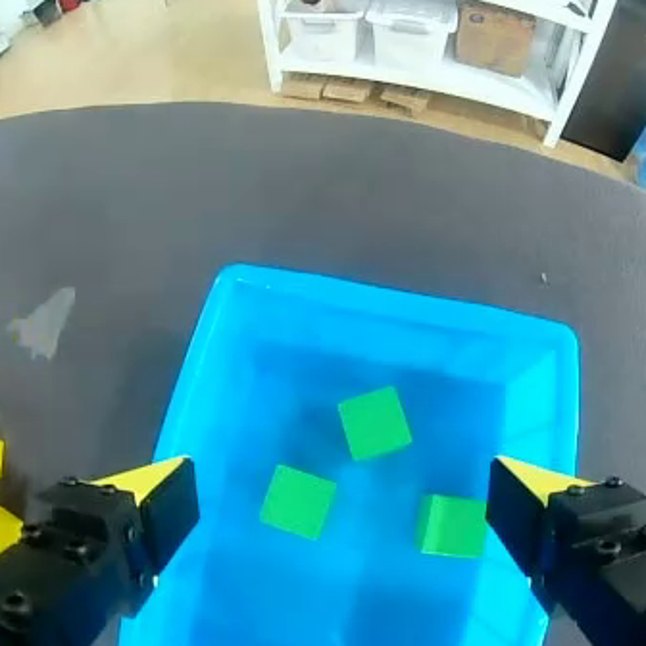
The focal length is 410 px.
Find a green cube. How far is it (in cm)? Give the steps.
Location: (375, 425)
Edges: (344, 434), (403, 414)
Apparent span = √((403 − 344)² + (434 − 414)²) = 62 px
Real span ≈ 2.9 cm
Depth = focal length × real span ÷ apparent span = 410 × 2.9 ÷ 62 = 19.2 cm
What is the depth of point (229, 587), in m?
0.178
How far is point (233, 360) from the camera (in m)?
0.204
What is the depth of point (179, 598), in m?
0.159
